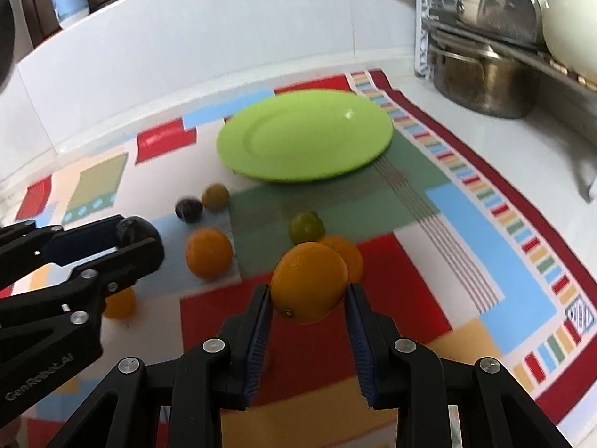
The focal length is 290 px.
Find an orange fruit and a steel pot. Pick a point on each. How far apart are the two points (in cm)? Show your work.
Orange fruit: at (310, 276), depth ~ 11.0 cm
Steel pot: at (483, 81), depth ~ 34.6 cm
Offset across the image ~ 34.3 cm
Depth offset = 34.6 - 11.0 = 23.6 cm
Straight-line distance = sqrt(offset across the image**2 + depth offset**2) = sqrt(34.3**2 + 23.6**2) = 41.6 cm
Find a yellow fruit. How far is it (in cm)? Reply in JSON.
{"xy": [119, 304], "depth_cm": 19.2}
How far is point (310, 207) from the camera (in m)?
0.277
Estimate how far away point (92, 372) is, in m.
0.166
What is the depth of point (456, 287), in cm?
19.9
